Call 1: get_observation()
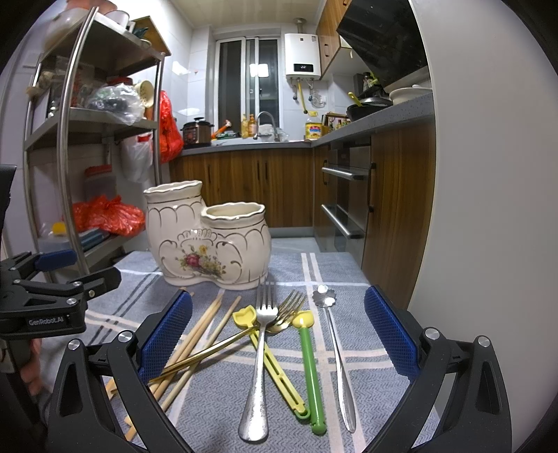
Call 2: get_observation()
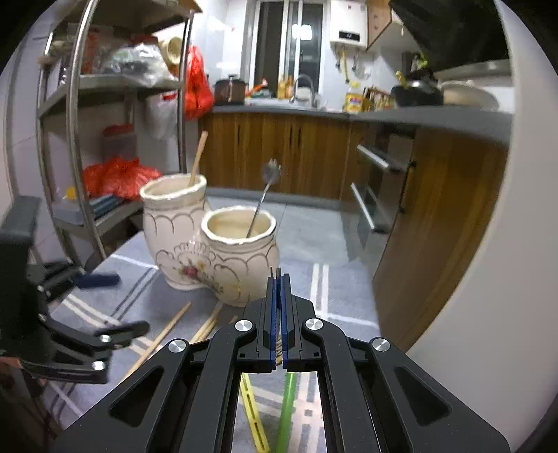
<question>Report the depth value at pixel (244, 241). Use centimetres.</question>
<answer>19.5 centimetres.</answer>
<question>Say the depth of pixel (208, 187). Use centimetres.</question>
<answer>177.4 centimetres.</answer>
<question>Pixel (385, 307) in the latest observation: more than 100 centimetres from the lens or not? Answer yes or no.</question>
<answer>No.</answer>
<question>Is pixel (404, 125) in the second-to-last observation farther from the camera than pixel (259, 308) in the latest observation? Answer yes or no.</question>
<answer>Yes.</answer>
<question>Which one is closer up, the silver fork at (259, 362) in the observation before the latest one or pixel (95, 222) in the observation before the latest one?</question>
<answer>The silver fork at (259, 362) in the observation before the latest one.</answer>
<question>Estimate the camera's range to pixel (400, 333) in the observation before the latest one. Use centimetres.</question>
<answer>6.8 centimetres.</answer>
